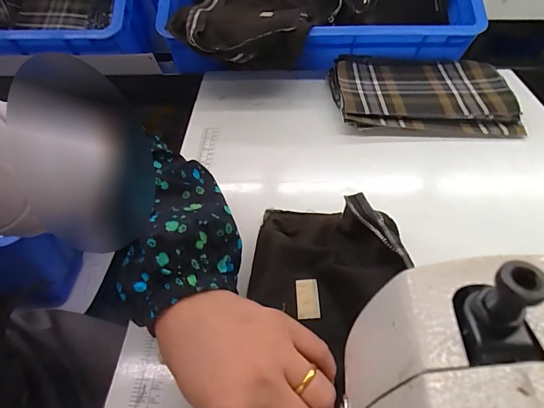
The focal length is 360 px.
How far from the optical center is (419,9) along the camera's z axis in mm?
621

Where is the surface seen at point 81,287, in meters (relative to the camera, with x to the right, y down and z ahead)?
(-0.390, 0.172, 0.731)

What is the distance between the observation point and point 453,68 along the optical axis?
0.570 meters

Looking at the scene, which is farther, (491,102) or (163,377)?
(491,102)

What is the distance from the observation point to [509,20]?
80.1 centimetres

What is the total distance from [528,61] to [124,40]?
0.993 meters

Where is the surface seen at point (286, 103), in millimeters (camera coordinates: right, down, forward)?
(22, -156, 551)

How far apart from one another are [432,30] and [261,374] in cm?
57.3

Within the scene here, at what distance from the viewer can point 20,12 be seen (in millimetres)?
673

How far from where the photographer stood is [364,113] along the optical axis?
0.495 meters

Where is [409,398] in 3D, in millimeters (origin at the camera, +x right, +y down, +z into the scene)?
(34, 48, 88)

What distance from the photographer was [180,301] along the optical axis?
0.796ft

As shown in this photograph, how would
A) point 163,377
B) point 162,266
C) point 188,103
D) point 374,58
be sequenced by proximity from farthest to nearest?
point 188,103 > point 374,58 > point 163,377 > point 162,266

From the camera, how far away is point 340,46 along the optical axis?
58.1cm

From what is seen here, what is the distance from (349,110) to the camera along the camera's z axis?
496 millimetres

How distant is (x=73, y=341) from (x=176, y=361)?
0.335 meters

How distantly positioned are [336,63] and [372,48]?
7.1 cm

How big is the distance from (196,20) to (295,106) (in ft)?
0.607

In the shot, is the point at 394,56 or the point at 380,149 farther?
the point at 394,56

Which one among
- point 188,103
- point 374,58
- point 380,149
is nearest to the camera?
point 380,149

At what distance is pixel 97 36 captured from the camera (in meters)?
0.560

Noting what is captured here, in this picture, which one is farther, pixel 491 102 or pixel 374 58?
pixel 374 58

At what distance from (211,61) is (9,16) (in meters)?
0.401
